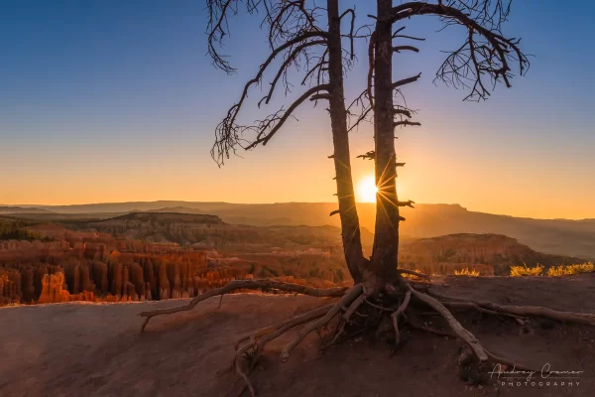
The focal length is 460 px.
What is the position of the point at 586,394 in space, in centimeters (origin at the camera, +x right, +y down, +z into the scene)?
(222, 150, 350)

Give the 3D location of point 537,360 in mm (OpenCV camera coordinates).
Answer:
(2128, 1435, 4031)

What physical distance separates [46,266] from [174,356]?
1132 cm

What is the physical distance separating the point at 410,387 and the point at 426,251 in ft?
125

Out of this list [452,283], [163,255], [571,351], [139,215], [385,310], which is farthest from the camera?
[139,215]

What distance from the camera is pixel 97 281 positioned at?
14383 mm

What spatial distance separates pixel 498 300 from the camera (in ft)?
18.6

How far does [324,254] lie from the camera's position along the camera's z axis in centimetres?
3431

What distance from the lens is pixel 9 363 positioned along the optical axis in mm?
6031

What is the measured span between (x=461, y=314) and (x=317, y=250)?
109ft

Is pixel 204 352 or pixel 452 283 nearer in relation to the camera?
pixel 204 352

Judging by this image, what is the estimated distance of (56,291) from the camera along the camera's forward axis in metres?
11.5

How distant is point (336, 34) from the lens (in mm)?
5875

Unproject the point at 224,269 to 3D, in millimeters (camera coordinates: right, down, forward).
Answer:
(-3005, 2924, 18781)

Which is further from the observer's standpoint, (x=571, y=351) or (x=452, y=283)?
(x=452, y=283)

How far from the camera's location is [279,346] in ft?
16.6

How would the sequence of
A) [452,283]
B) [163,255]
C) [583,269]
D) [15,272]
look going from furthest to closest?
[163,255] → [15,272] → [583,269] → [452,283]

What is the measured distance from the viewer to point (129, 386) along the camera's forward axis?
493cm

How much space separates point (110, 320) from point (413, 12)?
6.31 metres

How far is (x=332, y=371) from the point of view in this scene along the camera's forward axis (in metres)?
4.29

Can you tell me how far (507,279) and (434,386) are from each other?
3.53 meters

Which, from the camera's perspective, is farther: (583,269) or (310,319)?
(583,269)

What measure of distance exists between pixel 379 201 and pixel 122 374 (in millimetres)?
3563
